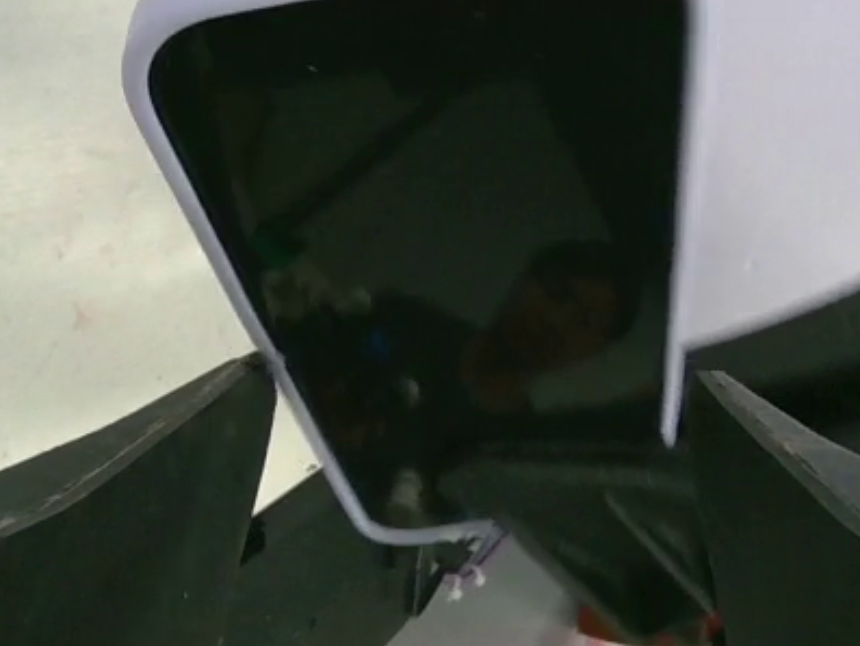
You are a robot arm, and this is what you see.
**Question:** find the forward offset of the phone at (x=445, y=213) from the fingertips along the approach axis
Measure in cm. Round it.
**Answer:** 1

